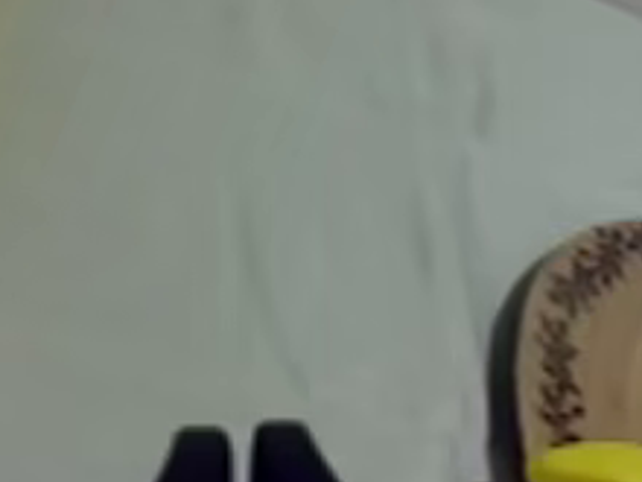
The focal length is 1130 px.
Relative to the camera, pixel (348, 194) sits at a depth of 18.0 inches.
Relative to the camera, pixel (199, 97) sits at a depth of 18.4 inches.
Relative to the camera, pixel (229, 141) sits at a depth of 17.9 inches.
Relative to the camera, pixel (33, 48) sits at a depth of 17.8 inches.
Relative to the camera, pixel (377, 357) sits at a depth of 15.7 inches.
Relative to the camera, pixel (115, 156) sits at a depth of 16.6 inches.
